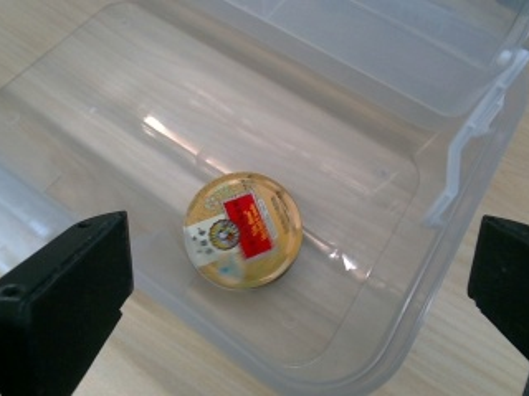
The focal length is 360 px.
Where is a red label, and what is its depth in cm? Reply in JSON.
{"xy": [242, 207], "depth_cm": 21.2}
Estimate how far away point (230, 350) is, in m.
0.21
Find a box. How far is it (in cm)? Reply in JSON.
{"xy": [356, 98], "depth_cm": 28.7}
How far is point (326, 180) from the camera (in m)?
0.26
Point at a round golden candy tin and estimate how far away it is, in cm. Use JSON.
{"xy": [243, 230], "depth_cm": 20.8}
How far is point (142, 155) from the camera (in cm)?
26.1
